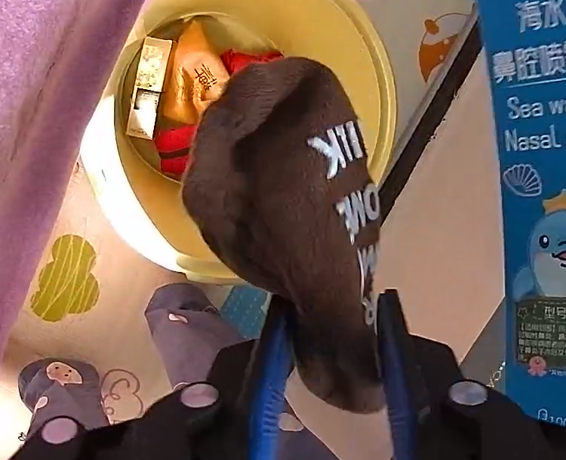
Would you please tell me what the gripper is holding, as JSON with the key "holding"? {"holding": "brown sock with white lettering"}
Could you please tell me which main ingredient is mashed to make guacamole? Avocado
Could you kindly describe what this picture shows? A gripper holds a brown sock with white lettering above a yellow bin containing some small packages, with a blue box to the right and purple fabric to the left.
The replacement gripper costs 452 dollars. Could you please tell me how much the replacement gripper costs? The replacement gripper costs 452 dollars.
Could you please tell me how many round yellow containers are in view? There is one round yellow container in view.
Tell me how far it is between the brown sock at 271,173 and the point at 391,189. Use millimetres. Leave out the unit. 640
